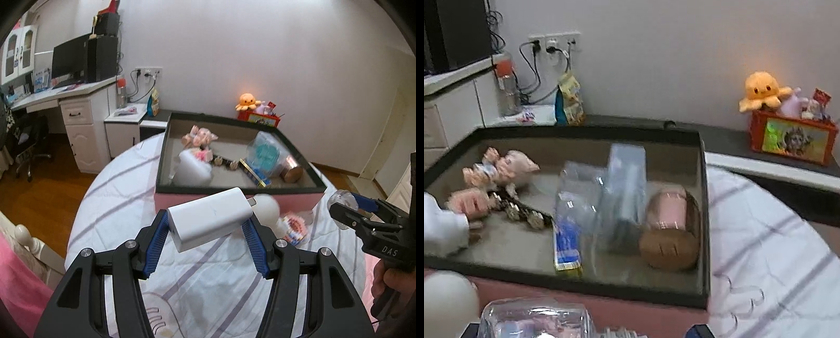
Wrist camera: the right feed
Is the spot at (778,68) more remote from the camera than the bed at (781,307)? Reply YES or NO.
YES.
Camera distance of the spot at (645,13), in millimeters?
It's about 1260 mm away.
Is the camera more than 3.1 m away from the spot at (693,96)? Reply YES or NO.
NO.
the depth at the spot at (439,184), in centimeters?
Maybe 32.0 cm.
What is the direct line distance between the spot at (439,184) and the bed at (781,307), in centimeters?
That's roughly 35.1 cm.
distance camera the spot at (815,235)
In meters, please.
Roughly 0.294 m.
